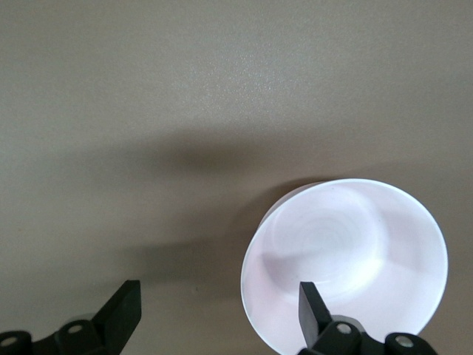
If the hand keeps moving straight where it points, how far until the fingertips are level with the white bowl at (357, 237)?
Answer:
About 0.045 metres, forward only.
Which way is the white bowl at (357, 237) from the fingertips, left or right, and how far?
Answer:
Should be 0.096 metres right.
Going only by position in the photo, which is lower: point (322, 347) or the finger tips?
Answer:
In the photo, point (322, 347) appears lower than the finger tips.
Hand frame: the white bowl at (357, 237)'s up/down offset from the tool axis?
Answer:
0.017 metres up in the wrist view.
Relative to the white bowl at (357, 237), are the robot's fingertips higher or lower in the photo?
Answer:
The robot's fingertips are lower in the photo.
